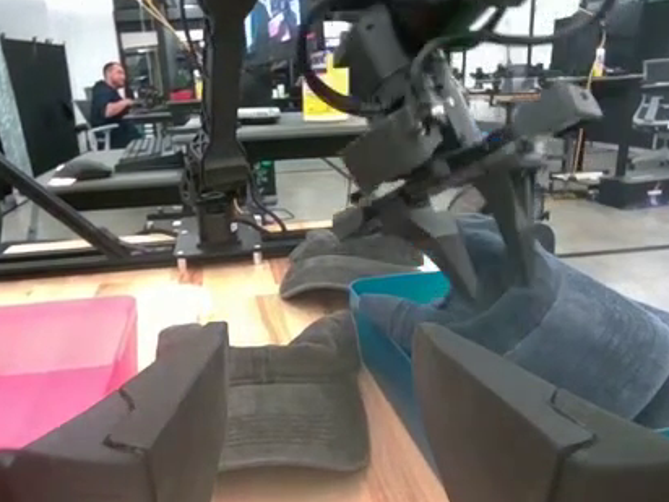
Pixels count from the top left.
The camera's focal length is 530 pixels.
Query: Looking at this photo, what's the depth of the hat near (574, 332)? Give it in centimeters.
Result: 35.3 centimeters.
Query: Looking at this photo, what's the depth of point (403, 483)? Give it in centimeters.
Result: 34.3 centimeters.
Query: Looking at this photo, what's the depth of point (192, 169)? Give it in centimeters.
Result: 70.8 centimeters.
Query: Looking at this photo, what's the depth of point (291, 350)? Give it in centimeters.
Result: 38.4 centimeters.
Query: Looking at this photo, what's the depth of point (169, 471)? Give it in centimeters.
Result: 6.3 centimeters.
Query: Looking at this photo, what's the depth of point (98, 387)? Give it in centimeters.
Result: 44.1 centimeters.
